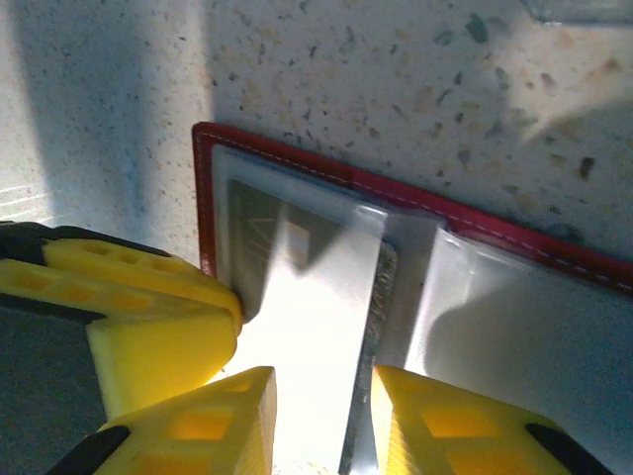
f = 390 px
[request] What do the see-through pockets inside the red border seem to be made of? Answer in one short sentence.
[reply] They seem to be made of clear plastic.
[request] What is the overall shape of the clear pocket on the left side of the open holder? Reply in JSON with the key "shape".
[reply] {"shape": "rectangular"}
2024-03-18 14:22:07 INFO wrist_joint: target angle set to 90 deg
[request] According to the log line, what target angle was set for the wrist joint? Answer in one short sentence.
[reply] The target angle was set to 90 degrees.
[request] Distance to point (193, 144) exceeds distance to point (561, 245) by how much? [inches] Answer in a sentence.
[reply] From the viewpoint, point (193, 144) is farther than point (561, 245) by approximately 2.4 inches.
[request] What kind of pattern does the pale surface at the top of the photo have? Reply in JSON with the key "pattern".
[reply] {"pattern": "speckled"}
[request] dist point (393, 256) to the spot located at (307, 327)? [inches] Answer in a sentence.
[reply] The real-world distance between point (393, 256) and the spot located at (307, 327) is approximately 1.5 inches.
